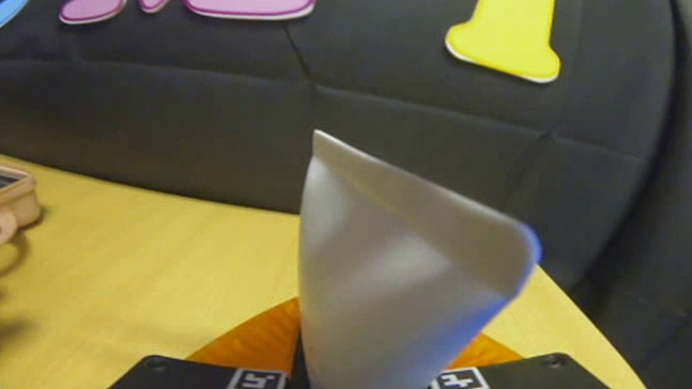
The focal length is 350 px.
Question: Estimate depth: the light wooden table at <149, 281>. Answer in meters. Round it.
Answer: 0.27

Question: the surface at <354, 122> further than 0.6m from cam
Answer: No.

Question: Tell me how much more distant the surface at <114, 71> is than the surface at <409, 343>. Answer in meters. Round it.
Answer: 0.28

Question: Depth order question: does the surface at <501, 203> come after the surface at <191, 48> going away from the camera?
Answer: Yes.

Question: depth of the surface at <619, 39>
Answer in meters. Round it.
Answer: 0.34

Question: Taking 0.16m as the threshold, is the surface at <483, 59> beyond it from the camera?
Answer: Yes.

